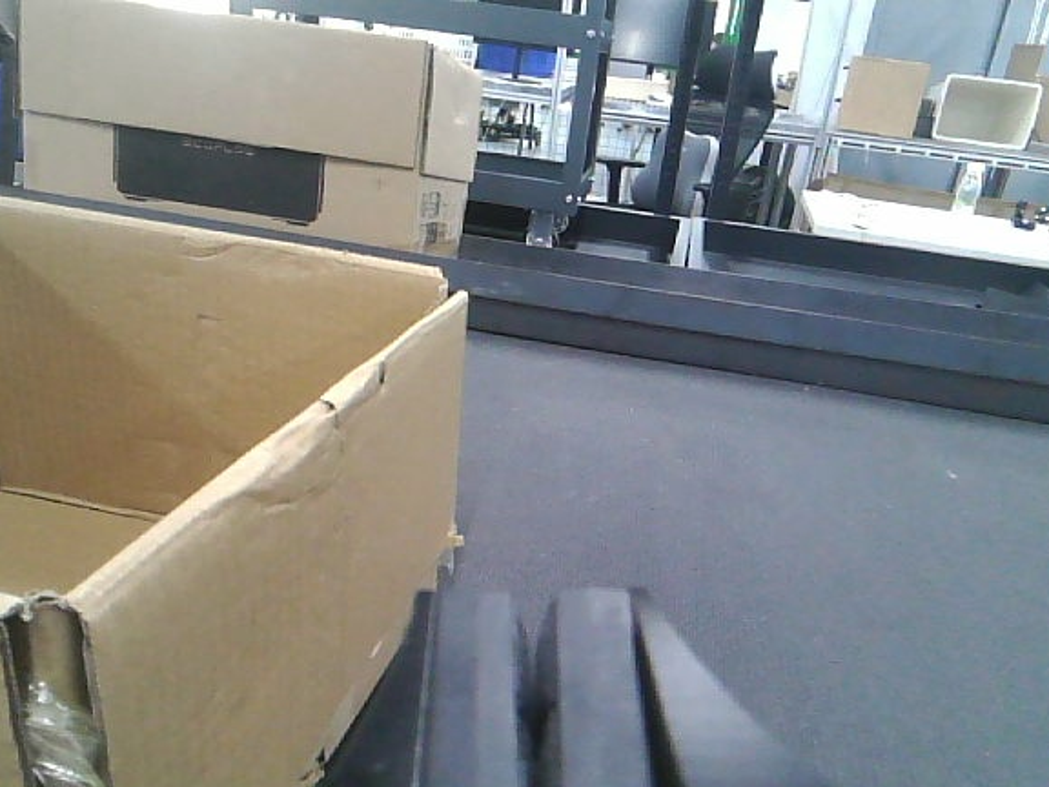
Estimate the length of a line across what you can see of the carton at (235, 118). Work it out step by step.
Real span ~ 53.9 cm
Edges: (22, 88), (476, 154)
Apparent span = sqrt((476 - 22)**2 + (154 - 88)**2) = 459 px
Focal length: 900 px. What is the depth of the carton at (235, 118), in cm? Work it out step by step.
Depth = focal length * real span / apparent span = 900 * 53.9 / 459 = 105.7 cm
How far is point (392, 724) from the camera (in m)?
0.08
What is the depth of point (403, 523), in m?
0.44
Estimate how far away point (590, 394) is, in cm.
87.1
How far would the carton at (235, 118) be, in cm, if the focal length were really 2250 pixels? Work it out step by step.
Depth = focal length * real span / apparent span = 2250 * 53.9 / 459 = 264.2 cm
